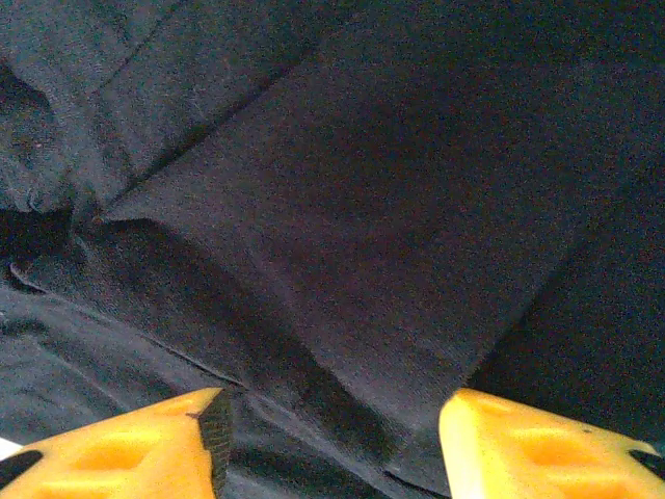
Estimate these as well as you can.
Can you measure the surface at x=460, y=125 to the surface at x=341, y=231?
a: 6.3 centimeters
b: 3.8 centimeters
b
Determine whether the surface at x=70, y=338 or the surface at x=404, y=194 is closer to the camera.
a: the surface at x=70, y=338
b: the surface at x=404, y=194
b
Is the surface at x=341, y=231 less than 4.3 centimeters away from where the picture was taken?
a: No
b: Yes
a
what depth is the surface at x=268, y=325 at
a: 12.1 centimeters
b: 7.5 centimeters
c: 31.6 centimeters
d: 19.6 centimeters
a
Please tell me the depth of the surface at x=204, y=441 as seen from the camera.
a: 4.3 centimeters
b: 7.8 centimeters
b
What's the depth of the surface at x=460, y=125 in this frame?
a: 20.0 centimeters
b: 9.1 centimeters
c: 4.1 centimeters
b
